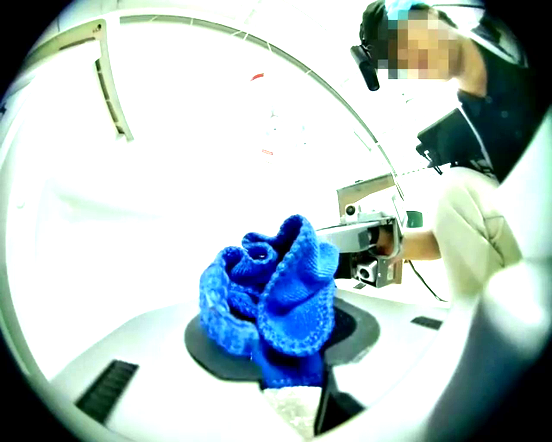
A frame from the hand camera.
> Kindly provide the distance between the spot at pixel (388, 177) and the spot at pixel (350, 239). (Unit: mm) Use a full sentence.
The estimated distance from the spot at pixel (350, 239) to the spot at pixel (388, 177) is 930 millimeters.
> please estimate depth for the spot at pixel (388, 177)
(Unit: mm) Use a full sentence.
The spot at pixel (388, 177) appears at a camera distance of 701 millimeters.
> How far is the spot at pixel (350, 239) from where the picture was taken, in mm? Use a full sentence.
The range from the camera to the spot at pixel (350, 239) is 134 millimeters.
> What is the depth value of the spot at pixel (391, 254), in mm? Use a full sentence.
The camera depth at the spot at pixel (391, 254) is 155 millimeters.
